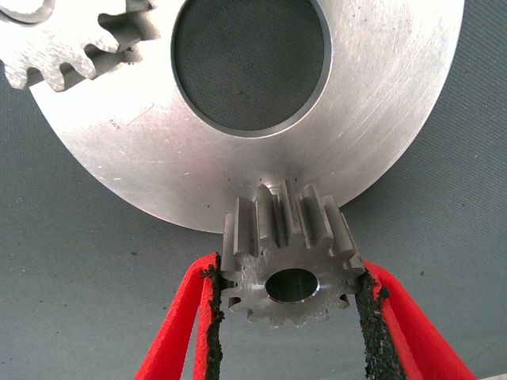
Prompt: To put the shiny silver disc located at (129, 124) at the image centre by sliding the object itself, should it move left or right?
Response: right

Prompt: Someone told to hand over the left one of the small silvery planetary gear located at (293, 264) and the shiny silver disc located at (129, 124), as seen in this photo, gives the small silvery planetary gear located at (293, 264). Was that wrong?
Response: yes

